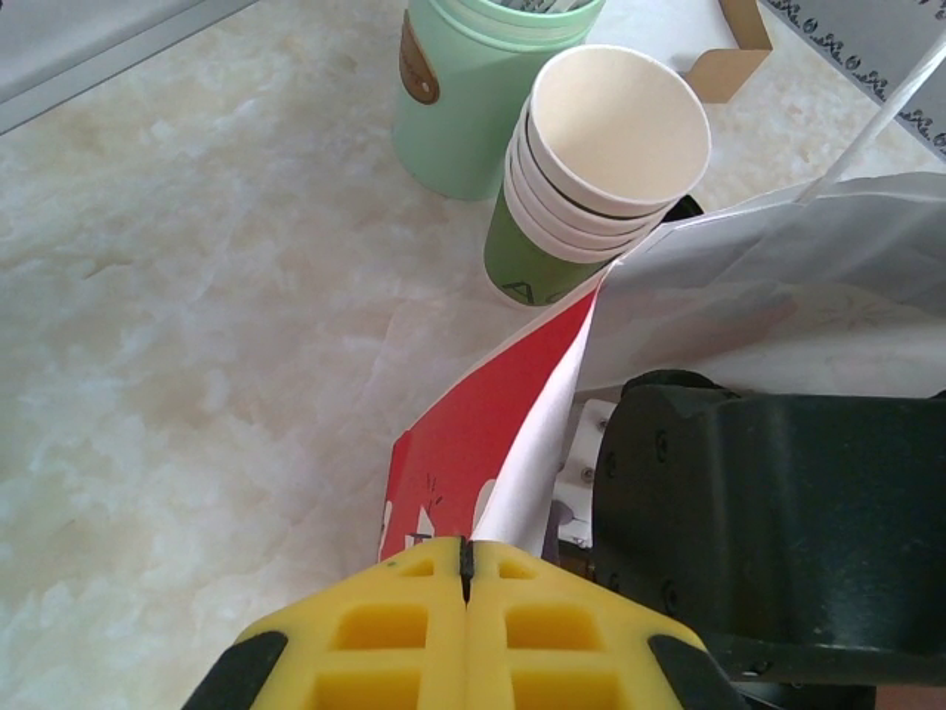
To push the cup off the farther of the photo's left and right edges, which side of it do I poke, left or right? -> right
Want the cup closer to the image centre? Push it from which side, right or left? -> right
